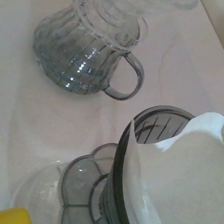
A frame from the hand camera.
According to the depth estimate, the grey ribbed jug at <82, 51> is 0.29 metres from the camera.
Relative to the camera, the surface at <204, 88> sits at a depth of 0.55 metres.
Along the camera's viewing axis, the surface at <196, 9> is 0.66 metres out.
